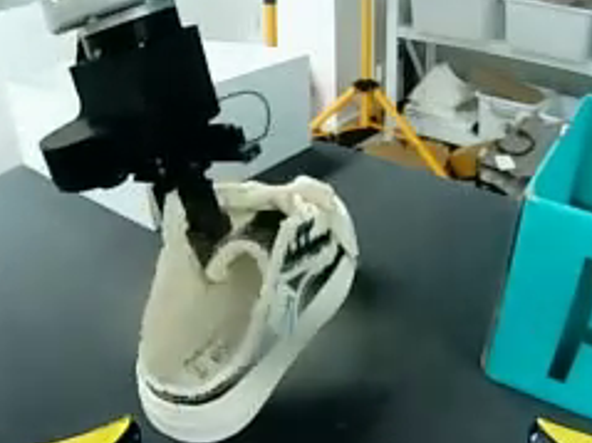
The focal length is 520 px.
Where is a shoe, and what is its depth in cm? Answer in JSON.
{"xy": [229, 322], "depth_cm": 35.2}
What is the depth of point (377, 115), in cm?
243.6
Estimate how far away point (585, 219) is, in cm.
28.0
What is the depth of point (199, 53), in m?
0.295
